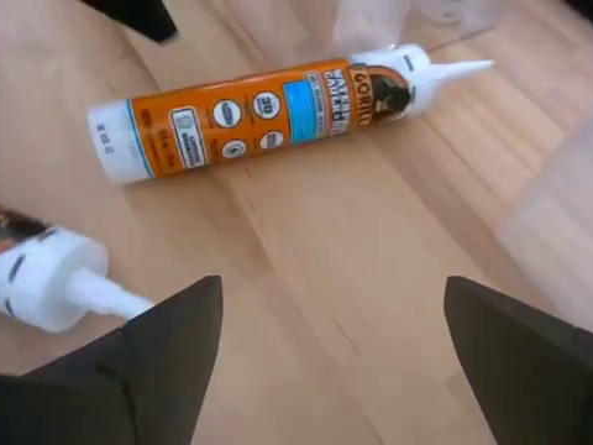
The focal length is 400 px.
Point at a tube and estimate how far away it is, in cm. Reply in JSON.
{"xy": [167, 134], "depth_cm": 23.1}
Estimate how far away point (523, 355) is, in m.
0.075
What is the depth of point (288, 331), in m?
0.226
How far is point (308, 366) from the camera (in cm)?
21.8
